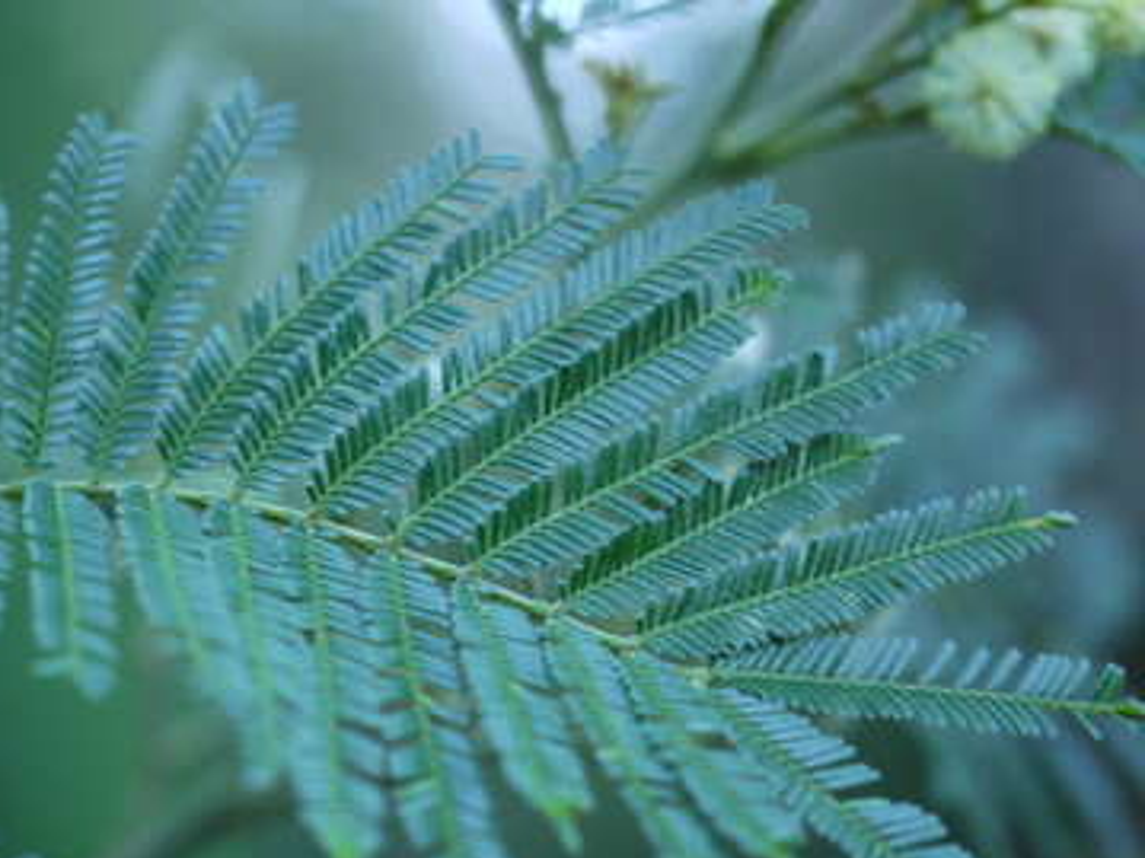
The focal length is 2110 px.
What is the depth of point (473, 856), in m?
0.13
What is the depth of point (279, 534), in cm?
15.0
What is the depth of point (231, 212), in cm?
15.7
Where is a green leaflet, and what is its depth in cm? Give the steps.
Position in the image: (716, 441)
Edge pixels: (480, 556), (958, 326)
Span in pixels = sqrt((958 - 480)^2 + (556 - 326)^2) = 530 px
True span: about 3.8 cm
Depth = focal length * true span / span in pixels = 2110 * 3.8 / 530 = 15.1 cm
